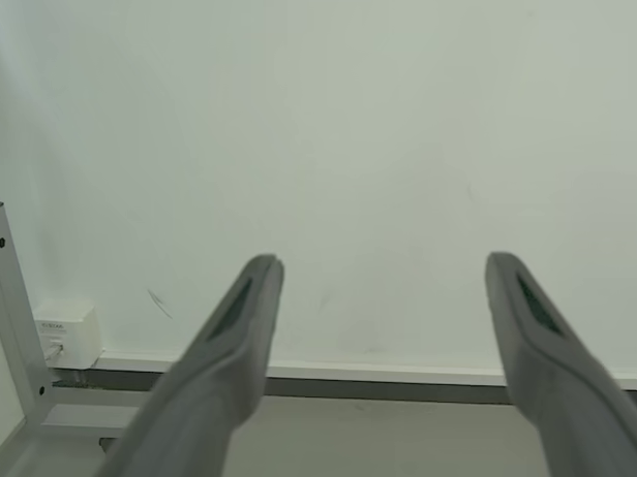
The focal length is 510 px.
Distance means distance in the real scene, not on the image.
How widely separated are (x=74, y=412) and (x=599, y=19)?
0.883 meters

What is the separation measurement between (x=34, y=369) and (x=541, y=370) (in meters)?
0.771

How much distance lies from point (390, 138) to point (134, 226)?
1.301 feet

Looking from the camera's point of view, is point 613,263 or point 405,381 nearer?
point 613,263

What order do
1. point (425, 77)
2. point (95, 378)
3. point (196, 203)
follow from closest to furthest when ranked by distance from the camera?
point (425, 77)
point (196, 203)
point (95, 378)

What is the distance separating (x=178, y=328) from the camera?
838mm

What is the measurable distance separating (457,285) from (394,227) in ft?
0.451

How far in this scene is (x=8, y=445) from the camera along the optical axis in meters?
0.694

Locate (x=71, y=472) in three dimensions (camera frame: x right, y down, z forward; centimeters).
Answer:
(-34.6, 33.1, 74.0)

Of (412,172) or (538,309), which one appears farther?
(412,172)

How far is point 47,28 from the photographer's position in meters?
0.670

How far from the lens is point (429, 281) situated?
0.759 m

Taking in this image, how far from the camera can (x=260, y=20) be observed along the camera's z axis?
2.085ft

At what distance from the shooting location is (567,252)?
71.4cm

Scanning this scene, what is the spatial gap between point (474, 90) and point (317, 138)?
0.712ft

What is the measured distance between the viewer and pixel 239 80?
2.192 feet

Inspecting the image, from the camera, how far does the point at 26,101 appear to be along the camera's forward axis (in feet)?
2.338

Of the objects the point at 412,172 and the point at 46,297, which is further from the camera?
the point at 46,297

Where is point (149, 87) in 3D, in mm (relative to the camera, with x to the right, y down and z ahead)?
(-222, -200, 686)

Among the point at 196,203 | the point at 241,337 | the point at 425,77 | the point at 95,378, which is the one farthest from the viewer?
the point at 95,378

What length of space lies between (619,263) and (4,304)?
2.755 feet

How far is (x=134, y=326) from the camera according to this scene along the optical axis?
0.847 metres

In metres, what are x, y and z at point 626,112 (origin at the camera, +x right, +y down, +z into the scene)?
(0.408, -0.169, 0.624)
